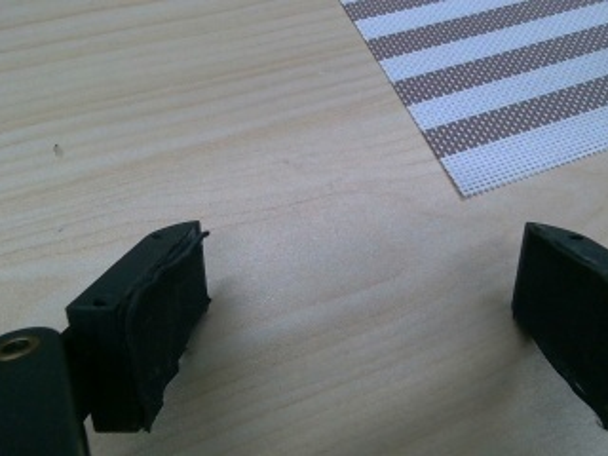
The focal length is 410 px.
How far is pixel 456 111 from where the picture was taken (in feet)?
0.424

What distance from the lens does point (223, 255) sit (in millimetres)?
110

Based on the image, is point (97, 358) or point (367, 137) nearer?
point (97, 358)

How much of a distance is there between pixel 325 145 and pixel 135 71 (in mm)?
74

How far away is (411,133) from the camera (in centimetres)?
12.6

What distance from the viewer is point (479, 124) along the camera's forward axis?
0.126 meters

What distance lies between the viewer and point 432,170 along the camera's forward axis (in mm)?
119

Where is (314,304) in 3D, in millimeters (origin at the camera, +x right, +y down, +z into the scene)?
(3, 19, 102)

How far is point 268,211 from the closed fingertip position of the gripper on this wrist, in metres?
0.028

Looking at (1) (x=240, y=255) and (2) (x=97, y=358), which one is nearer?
(2) (x=97, y=358)

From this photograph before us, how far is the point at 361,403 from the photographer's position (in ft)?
0.296

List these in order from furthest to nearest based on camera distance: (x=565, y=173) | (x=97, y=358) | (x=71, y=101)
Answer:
1. (x=71, y=101)
2. (x=565, y=173)
3. (x=97, y=358)

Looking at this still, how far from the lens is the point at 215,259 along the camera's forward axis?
109mm

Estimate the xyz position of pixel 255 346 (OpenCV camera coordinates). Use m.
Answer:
(-0.011, 0.028, 0.098)

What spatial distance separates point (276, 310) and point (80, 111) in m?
0.095

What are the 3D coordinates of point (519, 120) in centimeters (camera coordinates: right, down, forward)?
(6.8, -3.4, 12.6)

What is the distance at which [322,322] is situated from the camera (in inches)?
3.93

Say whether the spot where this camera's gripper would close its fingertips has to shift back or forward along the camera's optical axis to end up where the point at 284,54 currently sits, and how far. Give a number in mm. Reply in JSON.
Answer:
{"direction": "forward", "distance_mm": 33}

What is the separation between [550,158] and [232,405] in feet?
0.363

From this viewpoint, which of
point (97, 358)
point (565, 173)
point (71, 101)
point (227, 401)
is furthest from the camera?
point (71, 101)

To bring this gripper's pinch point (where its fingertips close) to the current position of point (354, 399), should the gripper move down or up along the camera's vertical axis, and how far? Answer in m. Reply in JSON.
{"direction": "down", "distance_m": 0.031}

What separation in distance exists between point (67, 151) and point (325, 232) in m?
0.084

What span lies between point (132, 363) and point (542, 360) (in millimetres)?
87

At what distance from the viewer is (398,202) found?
11.4 cm

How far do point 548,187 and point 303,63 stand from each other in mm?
89

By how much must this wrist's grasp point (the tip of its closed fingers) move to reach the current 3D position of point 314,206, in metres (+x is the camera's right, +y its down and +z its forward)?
(-0.013, -0.014, 0.003)

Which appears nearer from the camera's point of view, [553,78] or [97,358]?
[97,358]
